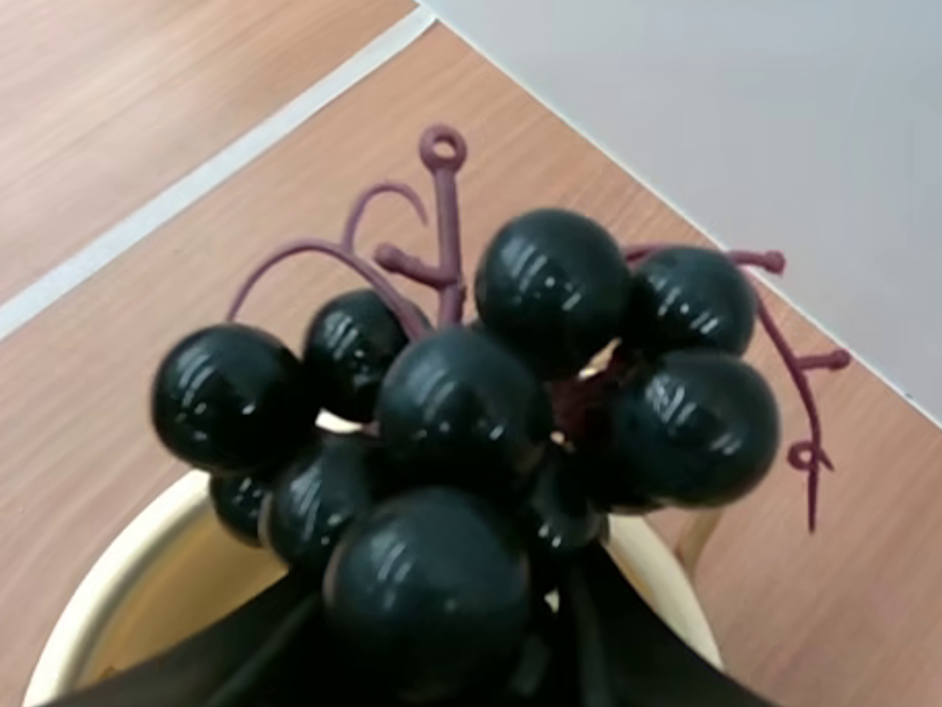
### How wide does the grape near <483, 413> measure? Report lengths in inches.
Roughly 0.8 inches

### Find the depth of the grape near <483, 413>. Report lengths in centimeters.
Roughly 9.5 centimeters

